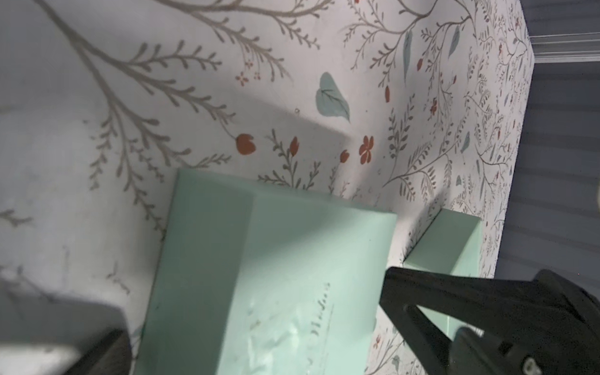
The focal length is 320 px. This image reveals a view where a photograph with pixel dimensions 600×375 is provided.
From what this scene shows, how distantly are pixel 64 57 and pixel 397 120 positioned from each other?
7.28 inches

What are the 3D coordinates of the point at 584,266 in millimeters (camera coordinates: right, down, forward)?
(515, 132, 621)

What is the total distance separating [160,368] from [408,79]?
0.657ft

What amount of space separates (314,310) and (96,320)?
61 millimetres

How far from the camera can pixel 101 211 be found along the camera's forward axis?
0.275 feet

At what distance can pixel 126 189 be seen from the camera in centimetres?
8.8

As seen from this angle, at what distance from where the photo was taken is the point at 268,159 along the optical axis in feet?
0.42

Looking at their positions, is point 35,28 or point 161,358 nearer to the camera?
point 35,28

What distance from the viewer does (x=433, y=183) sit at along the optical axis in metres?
0.29

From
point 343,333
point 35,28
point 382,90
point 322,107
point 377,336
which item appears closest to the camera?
point 35,28

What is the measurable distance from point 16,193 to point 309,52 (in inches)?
4.24

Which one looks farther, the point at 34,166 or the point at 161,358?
the point at 161,358

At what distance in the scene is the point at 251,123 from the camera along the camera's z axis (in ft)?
0.38

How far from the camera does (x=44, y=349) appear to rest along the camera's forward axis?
0.265 feet

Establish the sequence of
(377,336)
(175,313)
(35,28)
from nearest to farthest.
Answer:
(35,28), (175,313), (377,336)

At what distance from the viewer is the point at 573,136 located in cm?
63.0

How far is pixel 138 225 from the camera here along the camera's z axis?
0.09 m

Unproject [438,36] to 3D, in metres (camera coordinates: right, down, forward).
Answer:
(0.104, -0.107, 0.242)

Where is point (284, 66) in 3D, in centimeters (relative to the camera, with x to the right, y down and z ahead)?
(-0.6, -4.5, 12.4)

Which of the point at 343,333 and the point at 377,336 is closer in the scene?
the point at 343,333

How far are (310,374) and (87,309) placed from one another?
2.67 inches

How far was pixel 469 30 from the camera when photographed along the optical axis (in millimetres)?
295
